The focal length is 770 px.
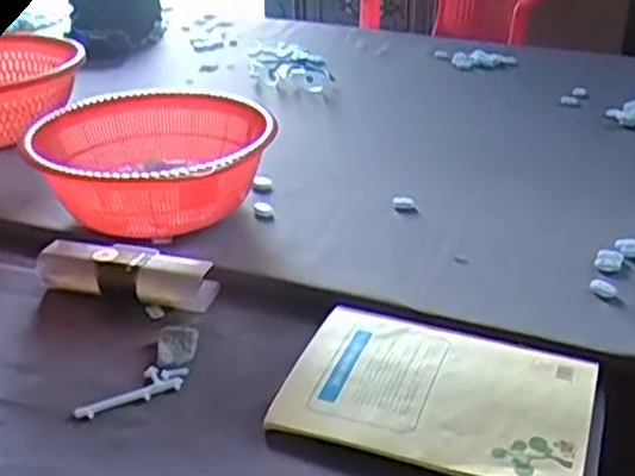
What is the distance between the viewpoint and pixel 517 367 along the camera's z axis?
21.76 inches

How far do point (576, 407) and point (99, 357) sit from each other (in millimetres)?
356

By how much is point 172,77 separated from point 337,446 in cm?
94.5

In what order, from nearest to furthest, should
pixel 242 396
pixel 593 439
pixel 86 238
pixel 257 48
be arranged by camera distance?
pixel 593 439 → pixel 242 396 → pixel 86 238 → pixel 257 48

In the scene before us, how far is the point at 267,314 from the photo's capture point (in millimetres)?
644

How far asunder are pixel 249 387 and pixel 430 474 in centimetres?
15.4

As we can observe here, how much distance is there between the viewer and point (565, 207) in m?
1.033

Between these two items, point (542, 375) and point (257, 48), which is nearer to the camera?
point (542, 375)

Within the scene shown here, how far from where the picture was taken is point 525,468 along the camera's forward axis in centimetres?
47.4

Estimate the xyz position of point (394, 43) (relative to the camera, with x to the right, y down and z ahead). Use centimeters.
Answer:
(14.3, -36.0, 141.8)

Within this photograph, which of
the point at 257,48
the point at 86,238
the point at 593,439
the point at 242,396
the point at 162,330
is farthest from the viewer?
the point at 257,48

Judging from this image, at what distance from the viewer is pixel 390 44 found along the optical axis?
1.415 metres

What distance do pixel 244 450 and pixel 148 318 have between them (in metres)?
0.180

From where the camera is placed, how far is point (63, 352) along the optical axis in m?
0.617

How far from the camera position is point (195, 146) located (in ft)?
2.870

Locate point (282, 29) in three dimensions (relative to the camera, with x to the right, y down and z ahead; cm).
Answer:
(-6.8, -41.1, 151.4)

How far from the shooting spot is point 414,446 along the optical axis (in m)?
0.500

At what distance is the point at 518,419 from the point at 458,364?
0.206 feet

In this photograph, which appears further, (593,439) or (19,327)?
(19,327)

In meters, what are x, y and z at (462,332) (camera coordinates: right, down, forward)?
(0.115, 0.075, 0.603)

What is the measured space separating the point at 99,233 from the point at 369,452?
37.3cm

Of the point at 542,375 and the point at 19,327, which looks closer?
the point at 542,375

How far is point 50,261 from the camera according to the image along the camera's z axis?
2.273 feet
